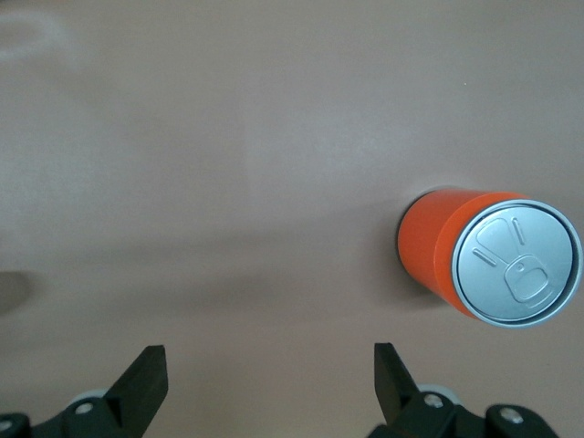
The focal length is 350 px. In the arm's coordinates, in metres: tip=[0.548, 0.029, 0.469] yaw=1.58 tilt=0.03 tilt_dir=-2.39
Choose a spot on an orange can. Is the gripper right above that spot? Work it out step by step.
Orange can: at (497, 253)
Going straight down, the gripper lands at: (290, 228)
Offset right in the image: about 0.262 m
Offset up in the image: about -0.010 m
Image right, in the arm's axes = (cos(yaw), sin(yaw)) = (cos(1.58), sin(1.58)) = (-0.009, 1.000)
Image up, in the arm's axes = (-sin(yaw), cos(yaw)) = (-1.000, -0.009)
Move = offset right * image right + offset up * image up = 0.262 * (-0.009, 1.000) + (-0.010) * (-1.000, -0.009) = (0.008, 0.262) m
Goal = tip + move = (0.548, 0.029) + (0.008, 0.262) = (0.556, 0.291) m
Length of the move = sqrt(0.008^2 + 0.262^2) = 0.262 m
Lined up (within 0.02 m)? 0.262 >= 0.02, so no
